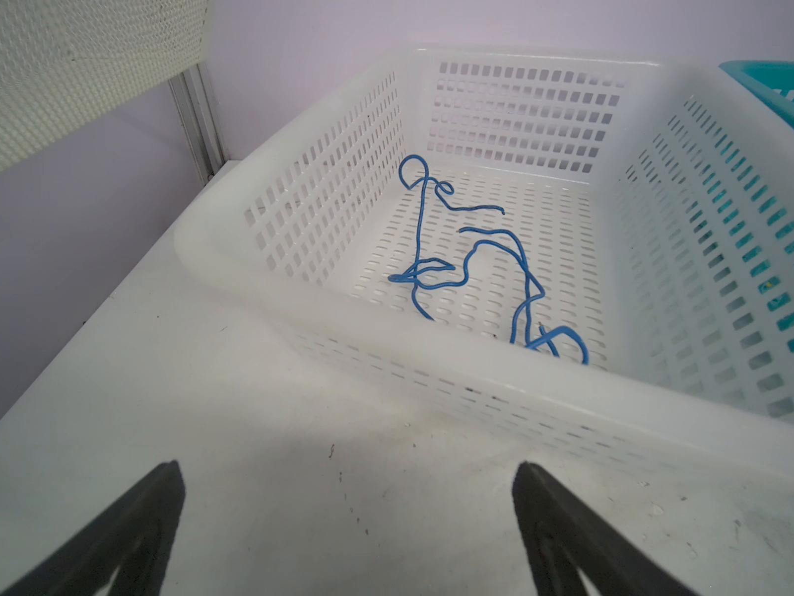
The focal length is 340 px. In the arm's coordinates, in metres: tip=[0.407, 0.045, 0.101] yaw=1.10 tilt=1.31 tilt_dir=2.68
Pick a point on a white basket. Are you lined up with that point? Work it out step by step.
White basket: pixel (655, 185)
Spot straight below the gripper: (358, 564)
Offset right in the picture ≈ 0.228 m
Offset up in the picture ≈ 0.195 m
Picture right, in the arm's axes = (cos(yaw), sin(yaw)) = (cos(1.10), sin(1.10)) = (0.454, 0.891)
Picture up, in the arm's axes = (-sin(yaw), cos(yaw)) = (-0.891, 0.454)
Move = offset right × picture right + offset up × picture up = 0.228 × (0.454, 0.891) + 0.195 × (-0.891, 0.454) = (-0.070, 0.292) m
Goal = tip + move = (0.407, 0.045) + (-0.070, 0.292) = (0.337, 0.337) m
Length of the move = √((-0.070)² + 0.292²) = 0.300 m
Lined up (within 0.02 m)? 0.300 ≥ 0.02, so no
